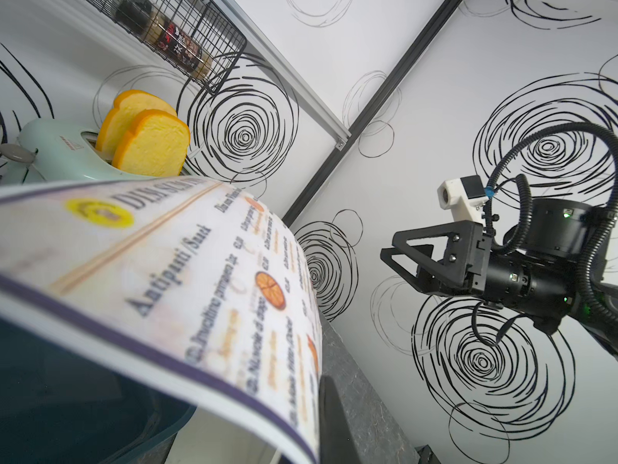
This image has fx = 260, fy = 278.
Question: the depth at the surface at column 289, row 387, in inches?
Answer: 2.6 in.

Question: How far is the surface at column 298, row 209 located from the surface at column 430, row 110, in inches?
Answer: 19.8 in.

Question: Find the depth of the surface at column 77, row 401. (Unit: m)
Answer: 0.279 m.

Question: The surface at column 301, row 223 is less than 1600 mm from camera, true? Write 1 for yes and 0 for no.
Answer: 1

